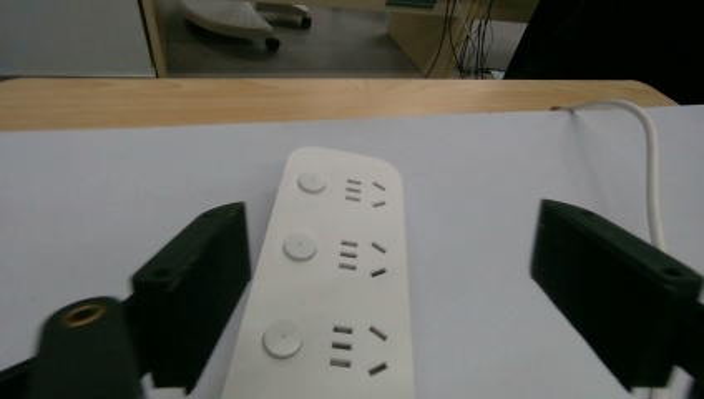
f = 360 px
how far apart the spot at (656, 273) and the spot at (173, 37)
Give it in inches. A rough figure will do.
=> 71
Quick check: how far is the spot at (48, 83) from the spot at (382, 122)? Give it in inches. A rough figure will do.
=> 11
Which of the spot at (583, 248) or the strip is the shorter distance from the camera?
=> spot at (583, 248)
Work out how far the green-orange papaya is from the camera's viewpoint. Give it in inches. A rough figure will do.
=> Not in this picture
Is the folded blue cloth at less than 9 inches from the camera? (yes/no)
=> No folded blue cloth in view
